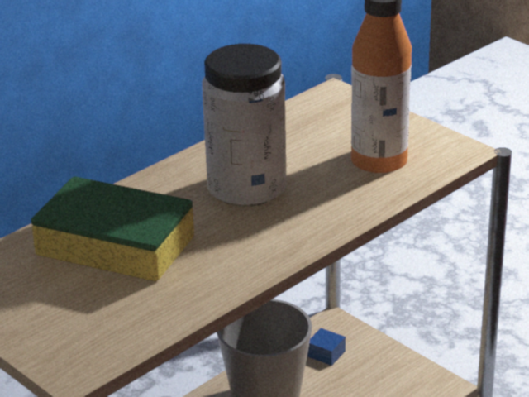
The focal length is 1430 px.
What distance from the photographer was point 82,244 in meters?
1.093

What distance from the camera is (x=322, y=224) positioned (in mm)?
1148

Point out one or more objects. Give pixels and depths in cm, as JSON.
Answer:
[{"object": "sponge", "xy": [113, 227], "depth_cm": 108.8}, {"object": "block", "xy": [326, 346], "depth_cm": 141.4}]

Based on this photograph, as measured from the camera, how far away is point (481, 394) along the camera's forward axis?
1.375 m

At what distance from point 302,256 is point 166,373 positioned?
0.370 meters

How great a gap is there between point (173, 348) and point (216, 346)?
0.448 meters

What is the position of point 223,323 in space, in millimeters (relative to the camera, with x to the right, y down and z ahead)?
(-30, 92, 1053)

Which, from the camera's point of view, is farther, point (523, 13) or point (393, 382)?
point (523, 13)

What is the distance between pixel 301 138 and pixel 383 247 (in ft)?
1.238

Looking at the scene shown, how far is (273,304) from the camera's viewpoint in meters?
1.361

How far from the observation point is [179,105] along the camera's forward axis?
73.86 inches

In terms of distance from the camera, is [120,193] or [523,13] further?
[523,13]

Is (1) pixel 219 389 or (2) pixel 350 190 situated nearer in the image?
(2) pixel 350 190

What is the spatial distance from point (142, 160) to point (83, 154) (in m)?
0.100

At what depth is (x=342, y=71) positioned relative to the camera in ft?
6.810

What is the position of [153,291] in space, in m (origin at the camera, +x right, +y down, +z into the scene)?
(-0.083, 0.070, 1.076)

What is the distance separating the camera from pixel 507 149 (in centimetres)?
124.3

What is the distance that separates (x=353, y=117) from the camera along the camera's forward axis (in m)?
1.205
